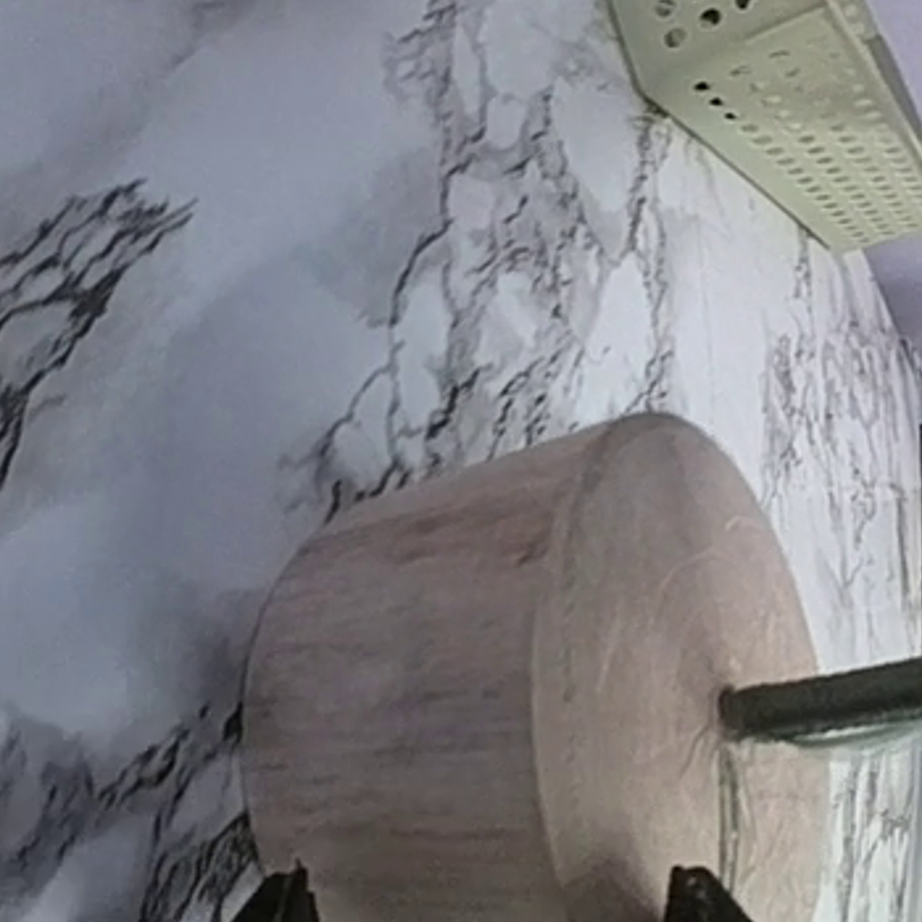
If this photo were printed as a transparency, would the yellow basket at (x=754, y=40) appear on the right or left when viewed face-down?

left

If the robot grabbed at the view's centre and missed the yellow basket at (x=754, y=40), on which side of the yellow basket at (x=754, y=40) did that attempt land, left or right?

left

